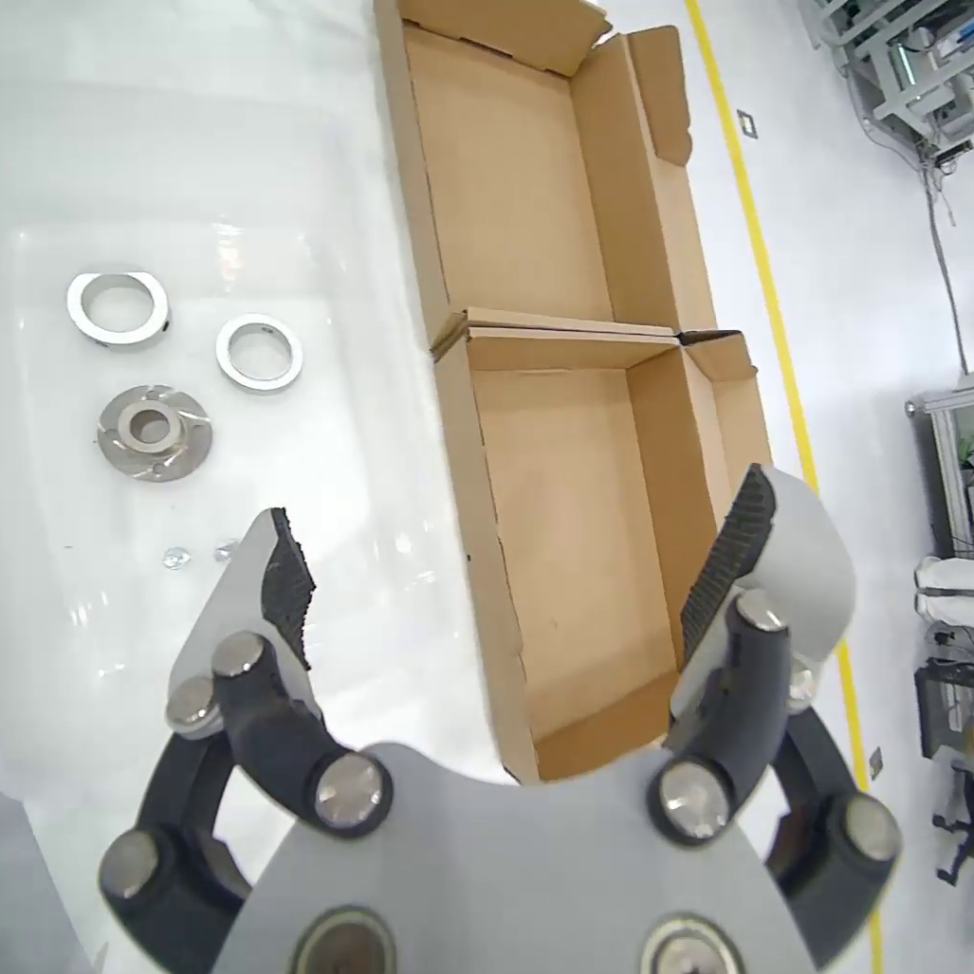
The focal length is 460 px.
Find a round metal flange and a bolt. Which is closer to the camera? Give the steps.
Round metal flange: pixel (155, 432), depth ~ 24.9 cm
Bolt: pixel (129, 864), depth ~ 5.7 cm
Depths: 5.7 < 24.9
Answer: bolt
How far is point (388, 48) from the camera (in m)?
0.323
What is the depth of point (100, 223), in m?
0.258
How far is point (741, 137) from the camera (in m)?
1.911
